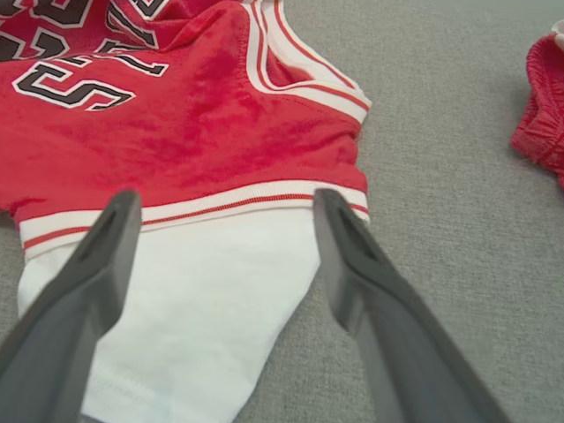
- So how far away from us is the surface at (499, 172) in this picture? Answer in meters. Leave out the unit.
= 0.268
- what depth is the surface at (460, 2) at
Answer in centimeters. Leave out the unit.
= 40.9
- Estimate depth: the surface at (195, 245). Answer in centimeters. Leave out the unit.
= 19.2
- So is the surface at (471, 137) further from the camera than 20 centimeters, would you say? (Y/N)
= Y
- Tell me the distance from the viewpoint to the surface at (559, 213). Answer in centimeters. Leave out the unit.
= 25.8
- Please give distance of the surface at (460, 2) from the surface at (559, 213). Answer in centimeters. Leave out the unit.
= 24.4
